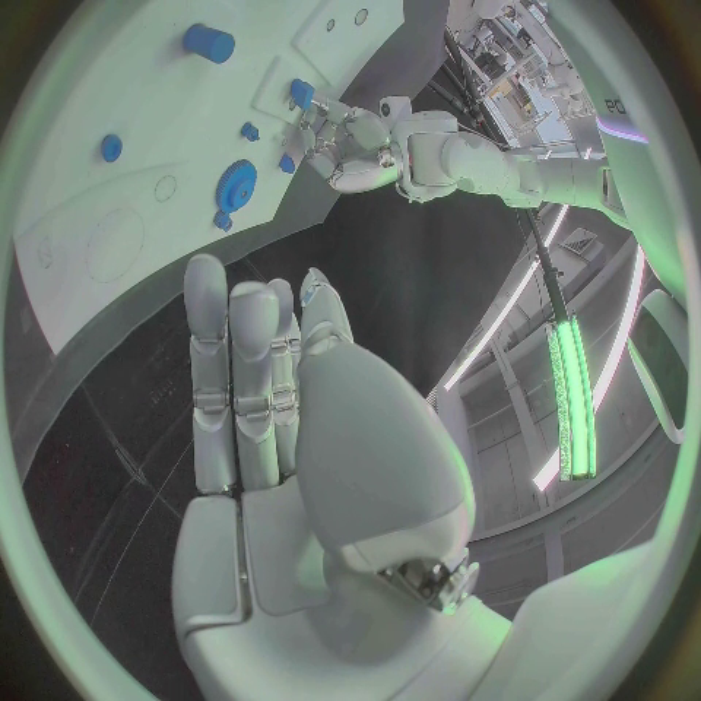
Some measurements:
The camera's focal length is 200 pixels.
Could you estimate how far the spot at pixel (357,313) is from the camera? I need it in mm. Return JSON.
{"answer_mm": 1112}
So how far away from us is the spot at pixel (510,361) in this picture? I need it in mm. Return JSON.
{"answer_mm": 2351}
whats closer to the camera the spot at pixel (298,154) or the spot at pixel (349,294)
Return JSON.
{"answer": "spot at pixel (298,154)"}
